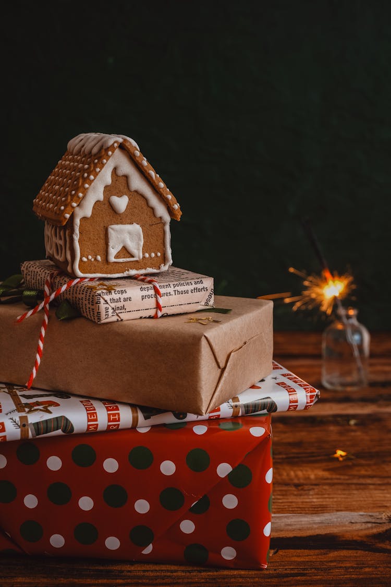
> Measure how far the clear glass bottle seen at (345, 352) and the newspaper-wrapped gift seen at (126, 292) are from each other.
~0.423m
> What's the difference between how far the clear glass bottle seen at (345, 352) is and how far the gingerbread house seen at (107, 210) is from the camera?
~0.346m
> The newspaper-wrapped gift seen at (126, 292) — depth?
~0.546m
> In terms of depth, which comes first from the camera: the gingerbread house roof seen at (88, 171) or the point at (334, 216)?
the gingerbread house roof seen at (88, 171)
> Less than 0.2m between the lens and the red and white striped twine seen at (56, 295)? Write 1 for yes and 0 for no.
0
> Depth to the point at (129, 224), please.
~0.580m
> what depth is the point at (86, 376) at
~0.555m
